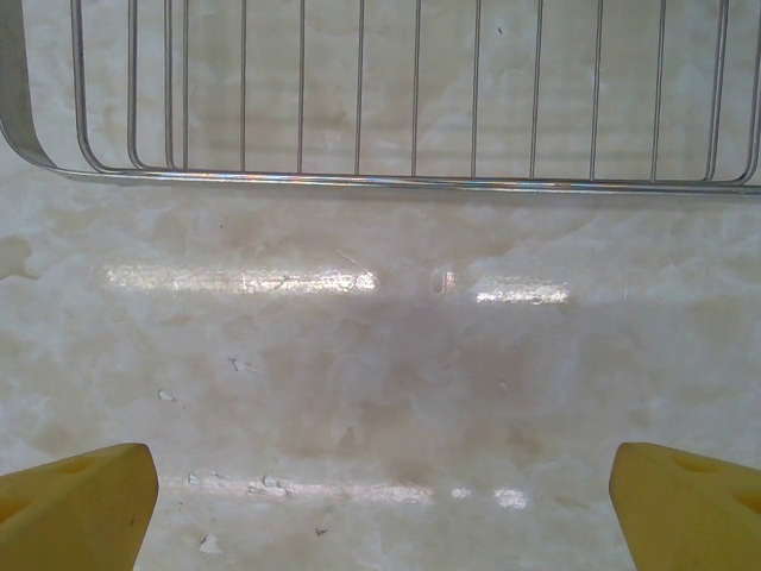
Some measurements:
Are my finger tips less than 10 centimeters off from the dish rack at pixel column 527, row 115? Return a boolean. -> False
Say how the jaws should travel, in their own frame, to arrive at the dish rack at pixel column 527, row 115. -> Right 8.2 centimeters, up 4.7 centimeters, forward 20.5 centimeters
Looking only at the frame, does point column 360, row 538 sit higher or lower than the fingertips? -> Lower
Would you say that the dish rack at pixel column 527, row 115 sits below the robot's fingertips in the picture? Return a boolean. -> False
